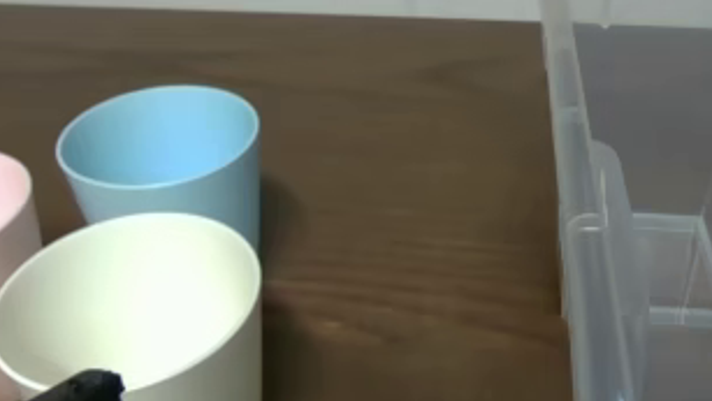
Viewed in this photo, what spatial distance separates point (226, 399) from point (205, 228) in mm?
58

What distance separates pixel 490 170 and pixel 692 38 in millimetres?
148

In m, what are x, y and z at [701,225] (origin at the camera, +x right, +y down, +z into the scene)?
(0.174, 0.014, 0.362)

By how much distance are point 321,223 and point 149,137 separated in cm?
9.7

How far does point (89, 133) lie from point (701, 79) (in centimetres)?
26.4

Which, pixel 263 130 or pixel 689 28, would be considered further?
pixel 263 130

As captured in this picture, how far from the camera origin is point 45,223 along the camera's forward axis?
408 mm

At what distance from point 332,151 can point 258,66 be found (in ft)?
0.419

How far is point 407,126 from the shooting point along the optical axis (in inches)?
18.46

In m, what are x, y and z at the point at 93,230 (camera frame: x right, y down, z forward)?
(-0.086, 0.009, 0.268)

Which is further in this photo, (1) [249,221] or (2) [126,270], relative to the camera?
(1) [249,221]

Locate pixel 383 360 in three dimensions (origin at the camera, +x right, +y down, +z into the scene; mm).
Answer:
(13, 66, 321)

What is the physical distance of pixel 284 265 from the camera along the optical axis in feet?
1.221

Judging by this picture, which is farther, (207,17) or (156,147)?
(207,17)

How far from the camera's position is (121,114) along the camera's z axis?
33.7 cm

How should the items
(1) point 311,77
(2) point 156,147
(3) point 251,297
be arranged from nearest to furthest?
(3) point 251,297
(2) point 156,147
(1) point 311,77

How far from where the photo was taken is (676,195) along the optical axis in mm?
358

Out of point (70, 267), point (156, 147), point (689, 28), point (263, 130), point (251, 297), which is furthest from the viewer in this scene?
point (263, 130)

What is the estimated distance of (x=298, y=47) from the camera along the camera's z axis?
565 mm

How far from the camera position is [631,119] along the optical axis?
335 mm

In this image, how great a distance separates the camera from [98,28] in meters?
0.605

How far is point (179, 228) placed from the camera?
0.270 metres

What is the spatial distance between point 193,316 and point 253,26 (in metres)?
0.362
